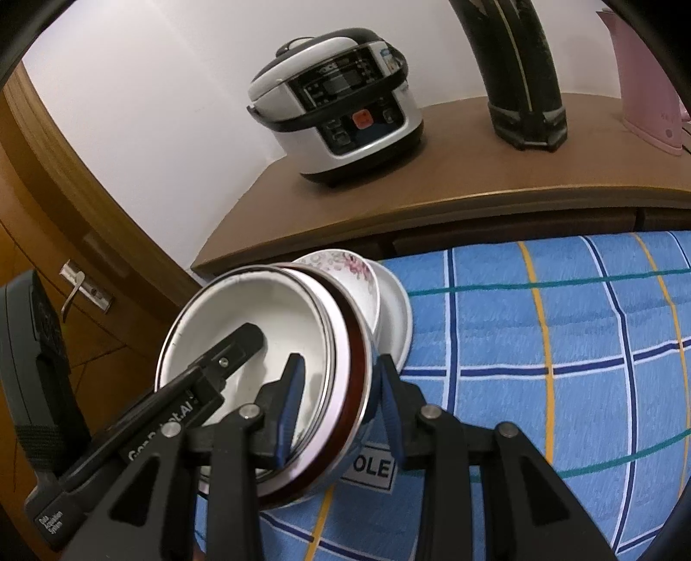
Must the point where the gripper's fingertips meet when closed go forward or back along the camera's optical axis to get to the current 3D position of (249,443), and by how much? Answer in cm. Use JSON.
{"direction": "back", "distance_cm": 6.3}

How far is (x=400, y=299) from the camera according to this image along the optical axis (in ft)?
0.781

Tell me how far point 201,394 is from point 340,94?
30.7 cm

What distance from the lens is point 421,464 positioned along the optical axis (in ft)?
0.212

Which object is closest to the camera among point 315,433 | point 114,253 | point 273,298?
point 315,433

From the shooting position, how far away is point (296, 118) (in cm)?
25.2

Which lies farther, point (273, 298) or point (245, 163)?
point (245, 163)

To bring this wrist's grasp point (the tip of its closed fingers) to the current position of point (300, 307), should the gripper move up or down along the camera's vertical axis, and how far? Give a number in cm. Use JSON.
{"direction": "up", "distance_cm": 3.0}

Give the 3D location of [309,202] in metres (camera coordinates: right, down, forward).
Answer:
(-0.041, -0.135, 0.365)

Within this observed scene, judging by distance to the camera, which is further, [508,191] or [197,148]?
[197,148]

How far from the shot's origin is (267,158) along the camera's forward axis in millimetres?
658

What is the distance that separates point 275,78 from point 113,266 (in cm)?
45.8

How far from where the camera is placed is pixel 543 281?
17.9 centimetres

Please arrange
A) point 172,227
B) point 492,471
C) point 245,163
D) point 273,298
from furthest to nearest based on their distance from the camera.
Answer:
1. point 245,163
2. point 172,227
3. point 273,298
4. point 492,471

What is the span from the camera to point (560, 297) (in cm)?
16.3

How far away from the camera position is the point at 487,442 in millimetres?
65

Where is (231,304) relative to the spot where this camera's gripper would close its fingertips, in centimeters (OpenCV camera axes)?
(-6.4, -3.1, 1.8)

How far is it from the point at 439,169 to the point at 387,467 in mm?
308

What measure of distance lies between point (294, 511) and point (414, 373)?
0.507ft

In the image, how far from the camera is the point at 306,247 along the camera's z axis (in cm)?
33.7

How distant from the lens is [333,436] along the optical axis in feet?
0.268

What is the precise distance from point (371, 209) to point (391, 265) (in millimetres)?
66

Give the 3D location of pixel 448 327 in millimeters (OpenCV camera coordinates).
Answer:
(91, 27, 205)

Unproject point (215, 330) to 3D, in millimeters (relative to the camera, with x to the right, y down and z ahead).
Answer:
(-76, 22, 150)

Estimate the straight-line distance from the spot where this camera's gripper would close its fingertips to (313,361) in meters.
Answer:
0.016

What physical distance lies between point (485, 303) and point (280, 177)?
0.490m

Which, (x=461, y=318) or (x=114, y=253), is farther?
(x=114, y=253)
